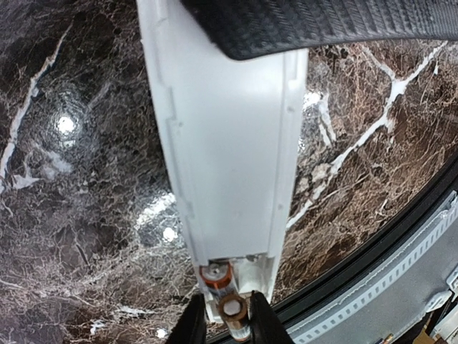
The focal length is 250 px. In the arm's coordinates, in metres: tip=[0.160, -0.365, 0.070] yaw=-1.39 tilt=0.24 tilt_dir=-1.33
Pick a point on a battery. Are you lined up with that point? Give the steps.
Battery: pixel (232, 307)
Going straight down, the gripper lands at: (228, 303)
Error right in the image ~ -0.002 m
Error up in the image ~ 0.013 m
Image right, in the arm's axes = (cos(yaw), sin(yaw)) = (cos(-1.39), sin(-1.39)) = (0.180, -0.984)
Image up, in the arm's axes = (-sin(yaw), cos(yaw)) = (0.984, 0.180)
Move = error right * image right + error up * image up = -0.002 * (0.180, -0.984) + 0.013 * (0.984, 0.180) = (0.012, 0.004) m
New position = tip + move = (0.160, -0.365) + (0.012, 0.004) = (0.172, -0.361) m
Length of the move = sqrt(0.012**2 + 0.004**2) = 0.013 m
Lined up (within 0.02 m)? 0.013 < 0.02, so yes
